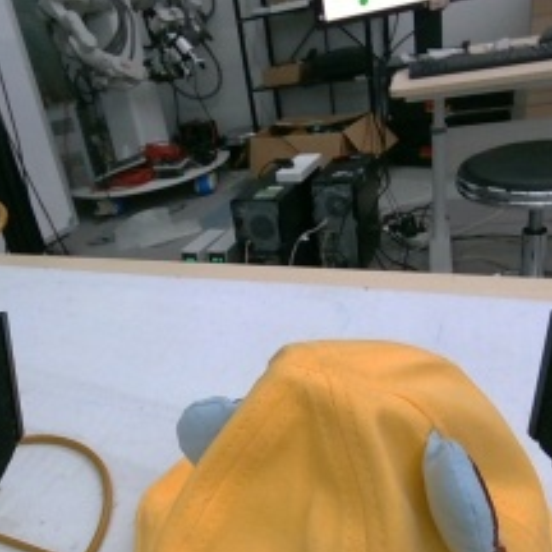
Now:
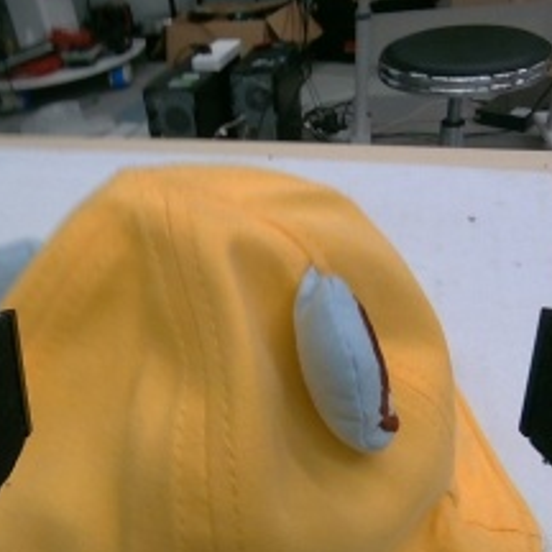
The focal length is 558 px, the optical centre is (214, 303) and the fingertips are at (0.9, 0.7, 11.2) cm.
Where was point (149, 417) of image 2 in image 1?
[321, 539]
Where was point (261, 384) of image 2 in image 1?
[404, 519]
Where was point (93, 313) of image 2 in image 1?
[273, 457]
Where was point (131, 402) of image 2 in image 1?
[305, 526]
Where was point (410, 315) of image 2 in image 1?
[509, 462]
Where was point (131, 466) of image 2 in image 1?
out of view
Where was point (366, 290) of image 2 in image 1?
[475, 444]
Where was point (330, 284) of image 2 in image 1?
[451, 448]
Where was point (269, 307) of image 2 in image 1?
[404, 460]
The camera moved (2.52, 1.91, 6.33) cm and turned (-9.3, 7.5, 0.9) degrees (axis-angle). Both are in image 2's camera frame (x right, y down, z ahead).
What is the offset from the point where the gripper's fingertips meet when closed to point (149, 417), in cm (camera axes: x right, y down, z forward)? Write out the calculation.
In image 1: (321, 539)
Lens distortion: small
Corrected for the turn = (321, 539) rotated by (9.3, -7.5, -0.9) degrees = (246, 434)
Disparity in x = 246 − 149 = 97 px
Pixels from centre = 246 − 214 = 32 px
Depth = (focal length × move right − pixels from centre × move ahead) ÷ disparity = (558 × 2.52 − 32 × 6.33) ÷ 97 = (1406.16 − 202.56) ÷ 97 = 1203.6 ÷ 97 = 12.4 cm
Right of the camera = (x − centre x) × depth ÷ focal length = (149 − 214) × 12.4 ÷ 558 = -1.4 cm
Down from the camera = (y − centre y) × depth ÷ focal length = (417 − 303) × 12.4 ÷ 558 = 2.5 cm
Offset = (right, down, depth) − fingertips = (-1.4, 2.5, 12.4) − (0.9, 0.7, 11.2) = (-2.3, 1.8, 1.2) cm
Between the fingers? no
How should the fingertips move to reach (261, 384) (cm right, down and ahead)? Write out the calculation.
In image 1: (404, 519)
Lens distortion: small
Corrected for the turn = (404, 519) rotated by (9.3, -7.5, -0.9) degrees = (321, 413)
Disparity in x = 321 − 261 = 60 px
Pixels from centre = 321 − 214 = 107 px
Depth = (focal length × move right − pixels from centre × move ahead) ÷ disparity = (558 × 2.52 − 107 × 6.33) ÷ 60 = (1406.16 − 677.31) ÷ 60 = 728.85 ÷ 60 = 12.1 cm
Right of the camera = (x − centre x) × depth ÷ focal length = (261 − 214) × 12.1 ÷ 558 = 1.0 cm
Down from the camera = (y − centre y) × depth ÷ focal length = (384 − 303) × 12.1 ÷ 558 = 1.8 cm
Offset = (right, down, depth) − fingertips = (1.0, 1.8, 12.1) − (0.9, 0.7, 11.2) = (0.1, 1.1, 0.9) cm
Between the fingers? maybe
